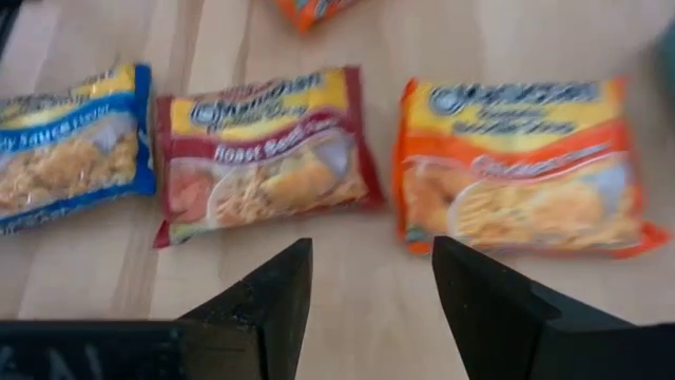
Please estimate the fingertips' distance from the yellow-blue noodle packet near (x=76, y=158).
0.210 m
In a straight line, how far is the orange packet near (x=517, y=181) from the fingertips?
0.125 m
